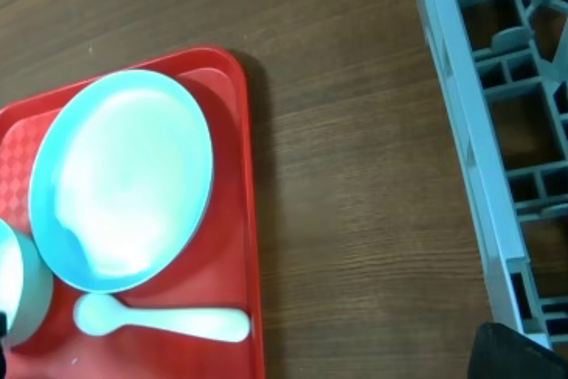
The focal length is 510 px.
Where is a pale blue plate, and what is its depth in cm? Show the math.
Location: (121, 177)
Edges: (121, 72), (121, 289)
Size in pixels = 289 - 72 = 217 px
True size ≈ 18.3 cm
Depth = focal length * true size / size in pixels = 510 * 18.3 / 217 = 43.0 cm
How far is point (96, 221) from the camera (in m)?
0.430
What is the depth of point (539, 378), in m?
0.074
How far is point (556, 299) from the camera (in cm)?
26.1
